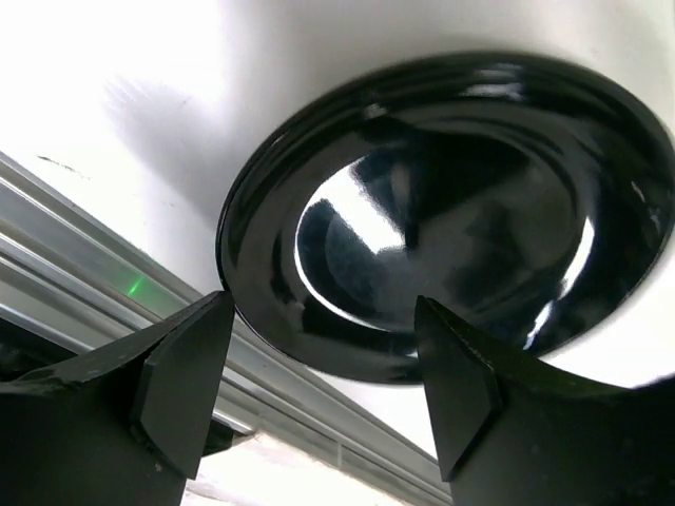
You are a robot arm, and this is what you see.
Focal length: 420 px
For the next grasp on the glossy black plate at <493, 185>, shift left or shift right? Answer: right
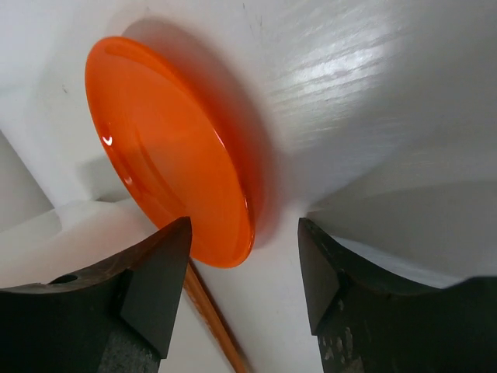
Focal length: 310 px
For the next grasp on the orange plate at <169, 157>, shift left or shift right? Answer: left
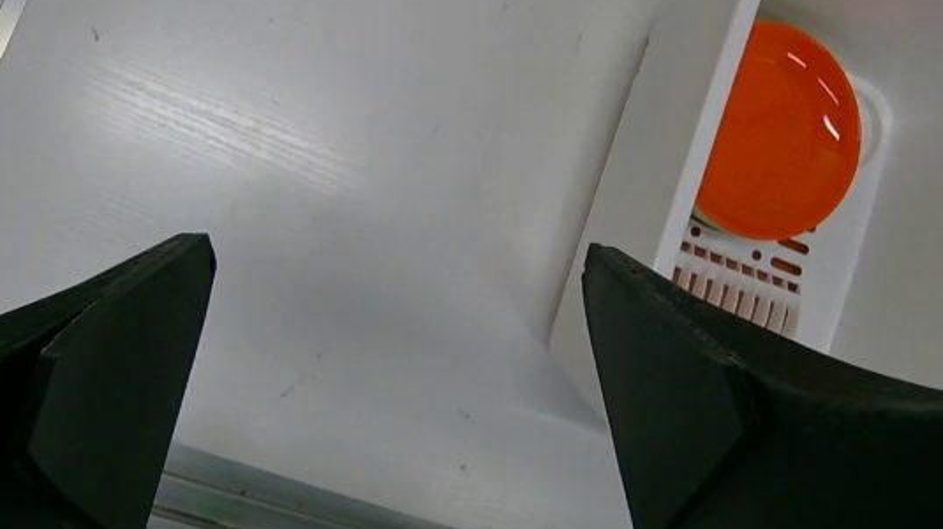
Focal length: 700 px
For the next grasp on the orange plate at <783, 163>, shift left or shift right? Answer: right
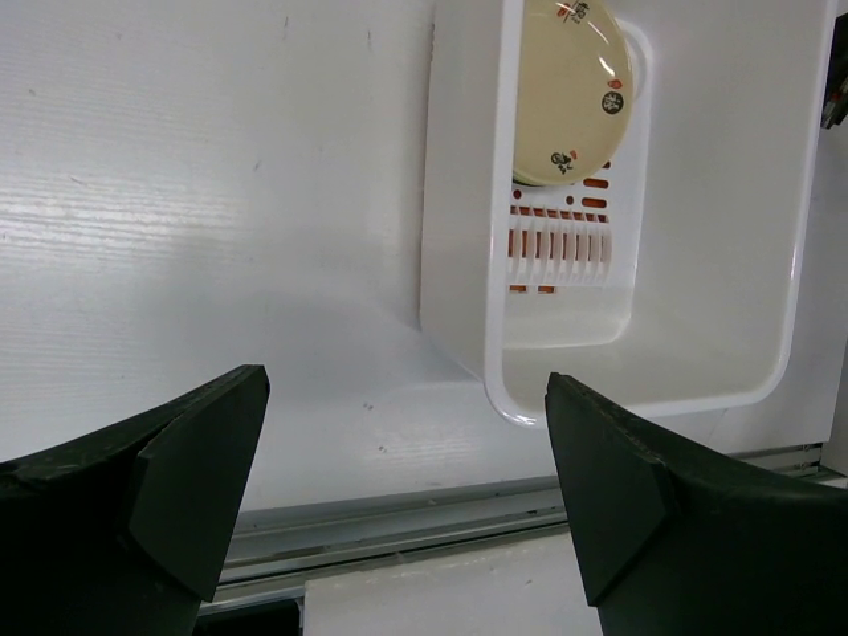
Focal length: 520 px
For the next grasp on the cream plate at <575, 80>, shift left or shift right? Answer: right
